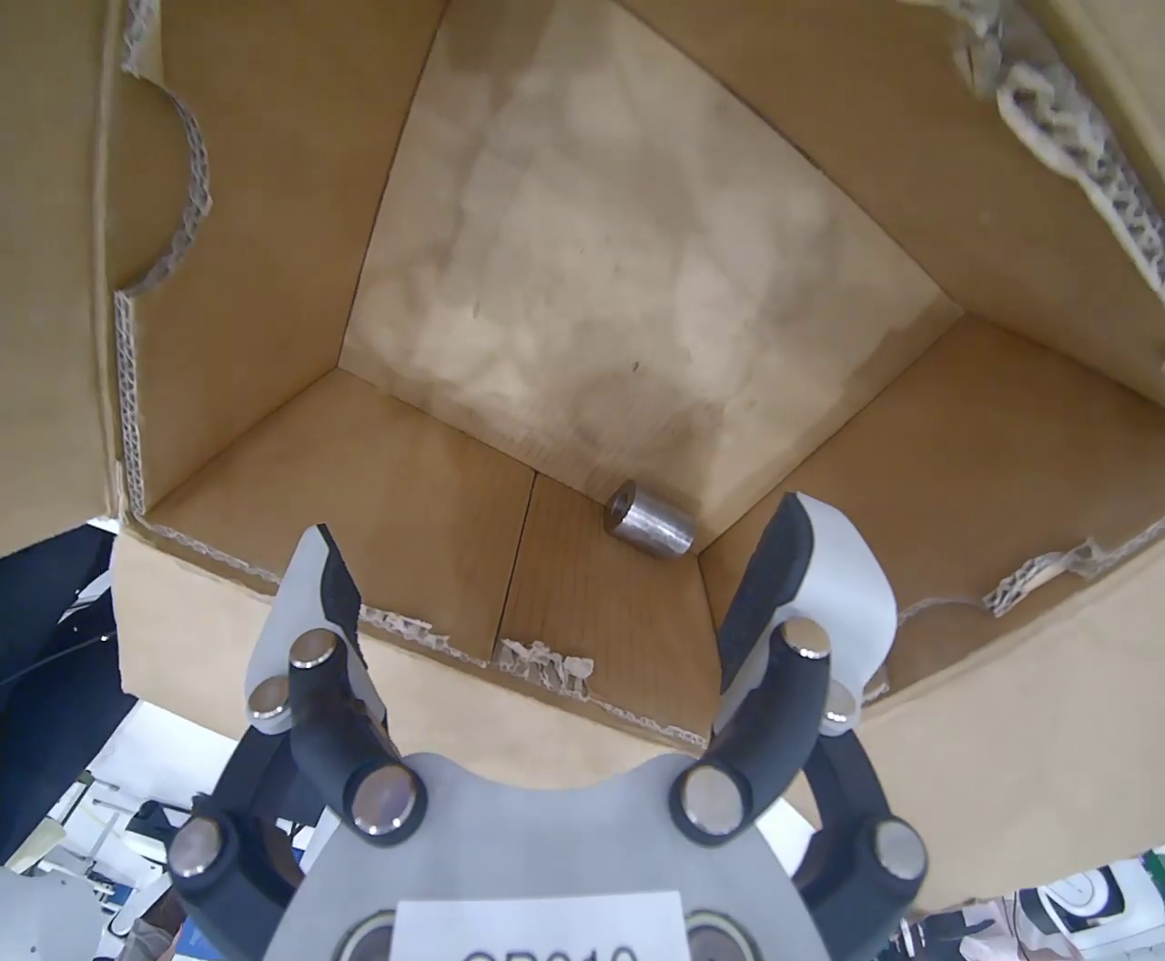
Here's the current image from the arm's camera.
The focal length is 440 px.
* **3D dist the cardboard box at (256, 227) to the small metal cylinder at (649, 531):** 9.5 inches
* **the small metal cylinder at (649, 531) longest visible dimension:** 2.4 inches
* **the cardboard box at (256, 227) depth:** 5.6 inches
* **object width the small metal cylinder at (649, 531):** 1.4 inches
* **depth of the small metal cylinder at (649, 531):** 11.2 inches
